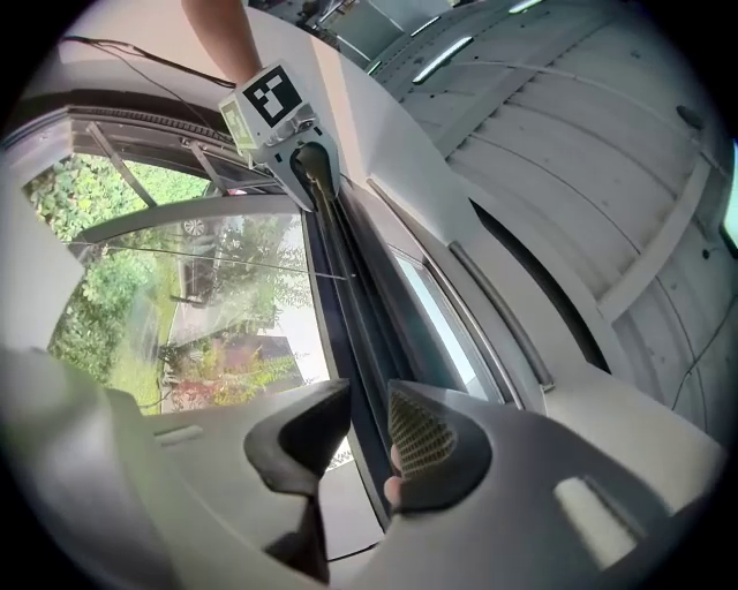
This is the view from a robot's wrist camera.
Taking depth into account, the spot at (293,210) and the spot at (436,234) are 0.584 m apart.
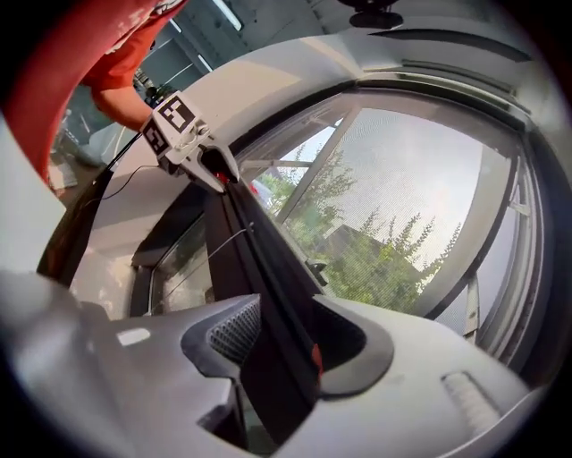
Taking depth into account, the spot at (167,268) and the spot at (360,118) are 1.208 m apart.
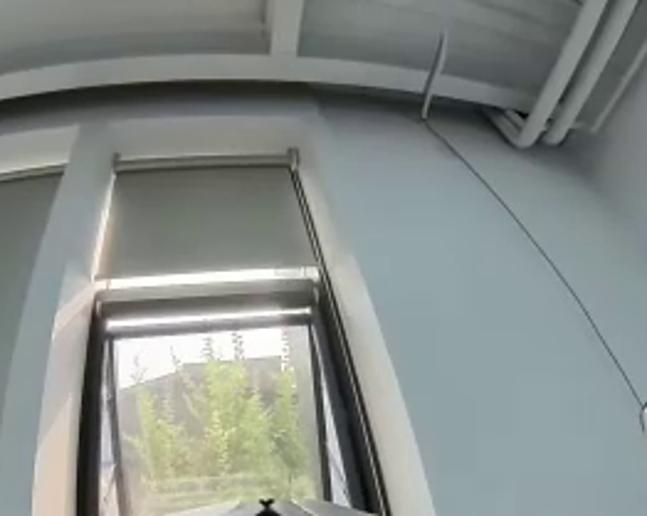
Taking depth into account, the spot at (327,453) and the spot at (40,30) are 1.890 m apart.
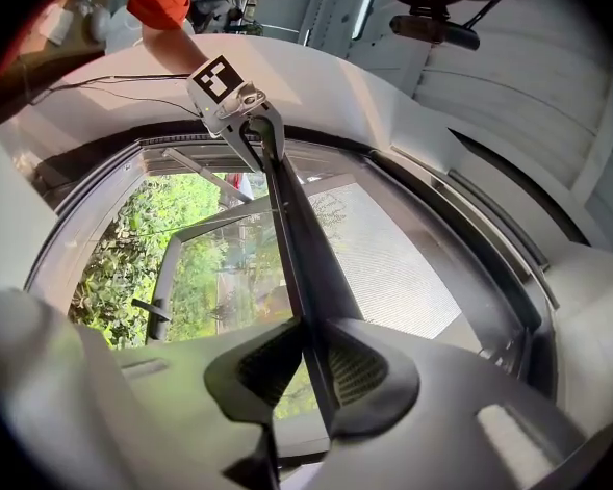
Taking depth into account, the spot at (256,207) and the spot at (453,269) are 0.590 m apart.
